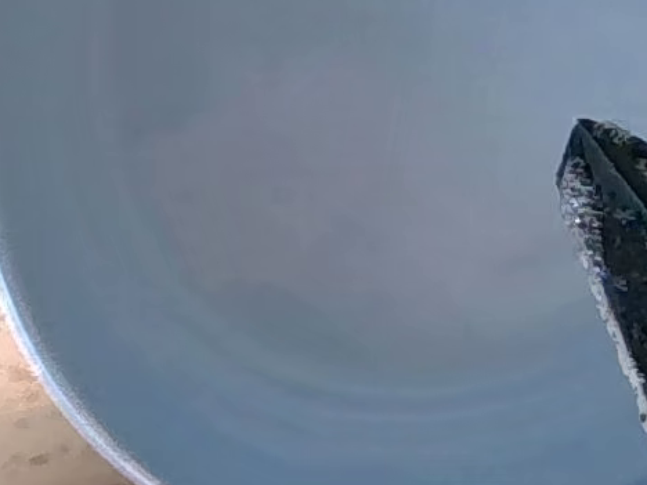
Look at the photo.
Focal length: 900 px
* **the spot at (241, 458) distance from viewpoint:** 15.4 centimeters
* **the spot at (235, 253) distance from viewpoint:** 15.5 centimeters
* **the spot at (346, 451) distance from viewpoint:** 17.2 centimeters
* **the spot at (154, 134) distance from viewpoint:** 13.8 centimeters
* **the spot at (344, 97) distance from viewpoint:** 15.3 centimeters
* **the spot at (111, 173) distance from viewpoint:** 13.5 centimeters
